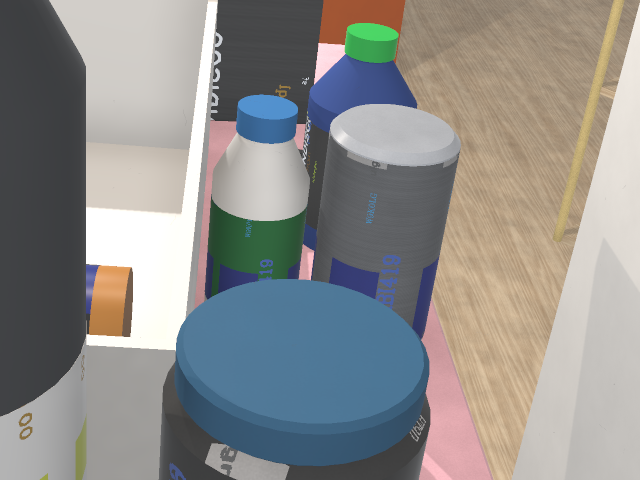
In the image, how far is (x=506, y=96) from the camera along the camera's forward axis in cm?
262.4

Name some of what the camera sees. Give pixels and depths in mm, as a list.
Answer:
- bottle (258, 199): 523 mm
- can (386, 205): 514 mm

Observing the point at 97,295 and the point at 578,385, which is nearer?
the point at 97,295

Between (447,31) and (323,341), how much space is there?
9.145 feet

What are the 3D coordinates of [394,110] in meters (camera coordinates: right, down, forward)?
(0.038, -0.067, 0.548)

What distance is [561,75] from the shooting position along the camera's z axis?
2798 mm

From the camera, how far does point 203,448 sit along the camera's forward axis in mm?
294

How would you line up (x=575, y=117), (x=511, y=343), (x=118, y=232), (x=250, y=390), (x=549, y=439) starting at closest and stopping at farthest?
1. (x=250, y=390)
2. (x=118, y=232)
3. (x=549, y=439)
4. (x=511, y=343)
5. (x=575, y=117)

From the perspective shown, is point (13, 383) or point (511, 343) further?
point (511, 343)

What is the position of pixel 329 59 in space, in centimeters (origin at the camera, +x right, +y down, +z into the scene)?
(0.8, -16.1, 94.6)

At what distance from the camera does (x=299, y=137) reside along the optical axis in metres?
0.80

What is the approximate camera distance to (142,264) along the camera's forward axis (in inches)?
24.22

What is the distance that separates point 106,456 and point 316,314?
0.11 m

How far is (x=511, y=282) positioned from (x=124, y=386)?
1.55m

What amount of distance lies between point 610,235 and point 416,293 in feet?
1.81

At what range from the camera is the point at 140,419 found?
0.37 metres

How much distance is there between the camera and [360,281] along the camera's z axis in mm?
538

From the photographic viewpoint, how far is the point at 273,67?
790 mm
